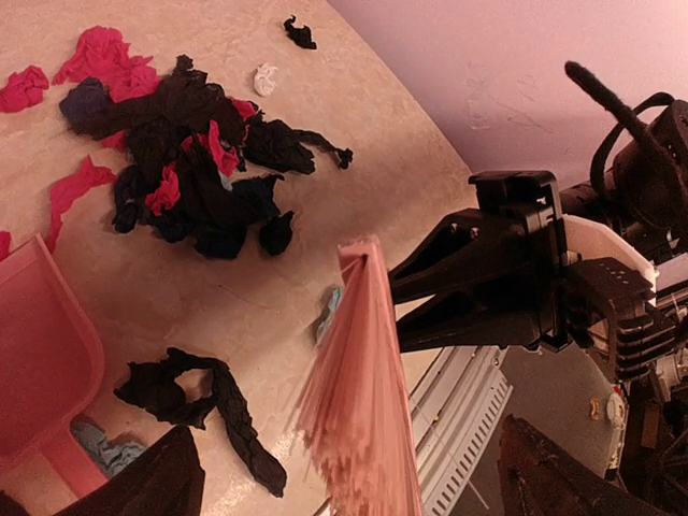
Please compute the straight-line distance between the spot at (246,484) and the white scrap at (264,77). -> My estimate is 434 mm.
Please compute the straight-line distance between the spot at (217,472) and the dustpan at (43,366). -> My estimate is 150 mm.
Please compute the straight-line distance between the spot at (400,195) and the spot at (641,464). -> My estimate is 2956 mm.
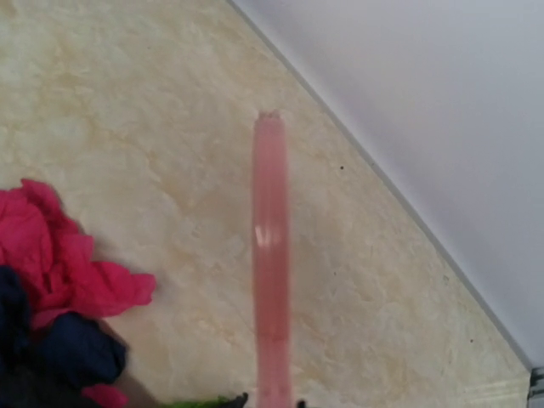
Please compute the straight-line distance between the spot at (213,74) and the spot at (17,133). -> My estimate is 181 mm.
Please compute the straight-line distance between the spot at (119,195) and the spot at (492,132). -> My estimate is 354 mm.
Please compute the straight-line distance between the spot at (152,151) and the spot at (116,136). -> My estimate is 28 mm.
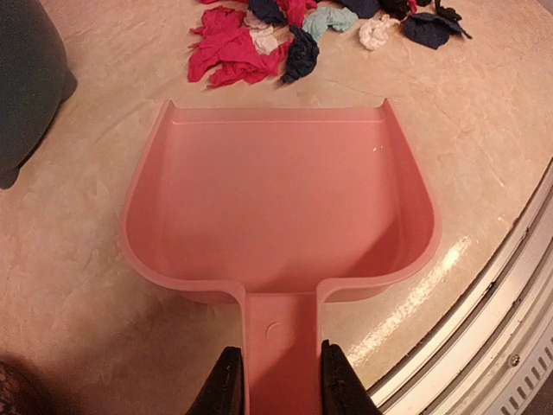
Please compute the straight-line distance between the empty dustpan at (276,198) and the scraps at (251,38). -> My estimate is 181 mm.
Please compute the straight-line distance between the spot at (75,222) and the spot at (48,288). -> My estimate is 64 mm.
Please compute the straight-line distance between the spot at (448,131) and the spot at (222,239). -> My estimate is 213 mm.
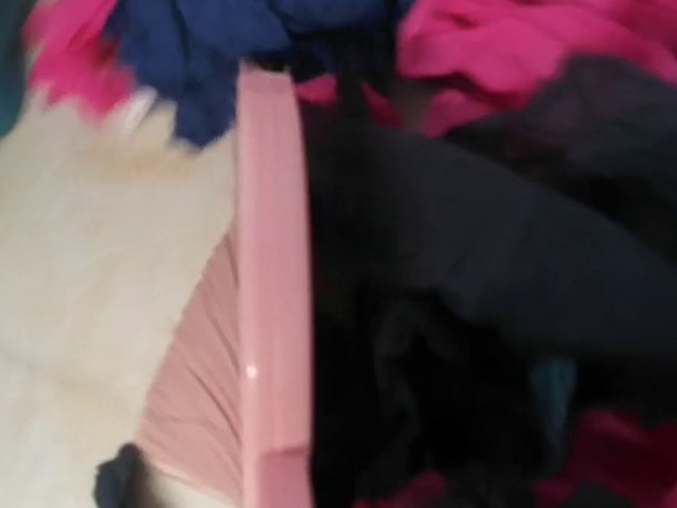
Please compute the straight-line distance between the spot at (5,96) and the brush at (275,354). -> My estimate is 223 mm.
Please compute the straight-line distance between the spot at (147,16) and the spot at (439,16). -> My estimate is 92 mm.
Please compute the straight-line distance between the spot at (389,165) and the spot at (181,88). -> My estimate is 102 mm.
